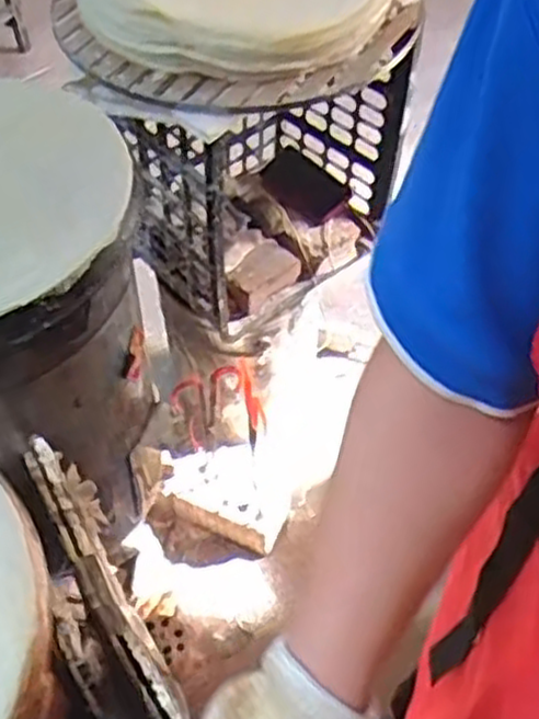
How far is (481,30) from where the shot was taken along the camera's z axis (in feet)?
1.042

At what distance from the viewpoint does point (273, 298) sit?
54.17 inches

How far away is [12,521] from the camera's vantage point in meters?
0.551

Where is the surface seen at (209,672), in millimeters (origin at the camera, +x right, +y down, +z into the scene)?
(-100, 525, 1378)

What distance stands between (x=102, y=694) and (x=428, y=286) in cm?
105.2

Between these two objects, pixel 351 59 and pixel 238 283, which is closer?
pixel 351 59

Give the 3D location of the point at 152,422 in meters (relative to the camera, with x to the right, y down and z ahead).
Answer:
(-0.145, 0.078, 1.021)

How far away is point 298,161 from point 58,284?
89.8 centimetres

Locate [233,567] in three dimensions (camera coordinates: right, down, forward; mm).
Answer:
(-65, 380, 1510)

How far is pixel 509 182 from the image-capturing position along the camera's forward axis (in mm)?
310

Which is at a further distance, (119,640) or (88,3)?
(88,3)

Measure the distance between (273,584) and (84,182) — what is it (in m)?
0.915

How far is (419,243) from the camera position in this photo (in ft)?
1.264

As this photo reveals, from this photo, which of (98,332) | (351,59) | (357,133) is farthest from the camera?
(357,133)

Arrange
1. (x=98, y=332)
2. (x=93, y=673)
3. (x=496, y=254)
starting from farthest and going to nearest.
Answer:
1. (x=93, y=673)
2. (x=98, y=332)
3. (x=496, y=254)

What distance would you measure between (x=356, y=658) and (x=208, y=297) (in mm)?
944

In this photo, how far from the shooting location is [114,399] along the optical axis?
91.1 centimetres

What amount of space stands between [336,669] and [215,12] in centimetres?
89.0

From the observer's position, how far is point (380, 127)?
4.464 feet

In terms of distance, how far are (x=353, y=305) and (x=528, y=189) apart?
64.04 inches

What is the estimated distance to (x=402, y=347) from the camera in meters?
0.393

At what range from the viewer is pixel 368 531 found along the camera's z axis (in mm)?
401

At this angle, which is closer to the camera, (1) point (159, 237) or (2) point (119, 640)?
(2) point (119, 640)
